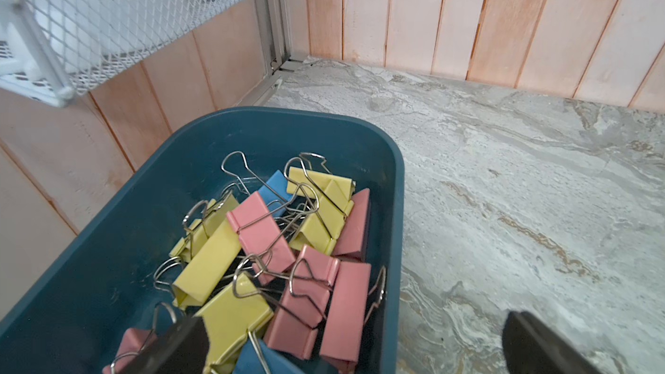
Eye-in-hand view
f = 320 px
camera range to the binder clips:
8.2 in
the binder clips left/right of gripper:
left
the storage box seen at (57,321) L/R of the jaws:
left
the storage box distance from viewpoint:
6.1 in
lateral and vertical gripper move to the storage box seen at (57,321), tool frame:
5.7 in to the left; 2.1 in down
